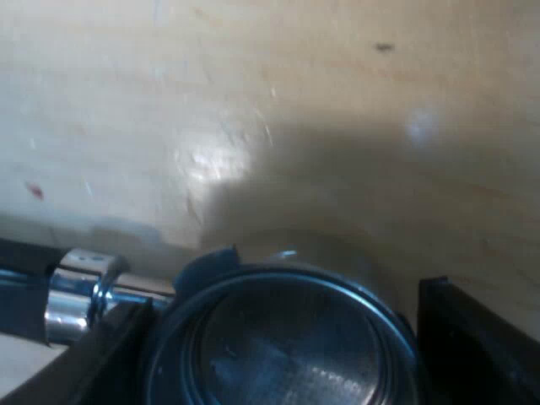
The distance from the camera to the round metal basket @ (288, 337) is 11.9cm.
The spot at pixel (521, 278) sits 12.6cm from the camera.
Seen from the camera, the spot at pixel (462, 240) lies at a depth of 12.6cm.
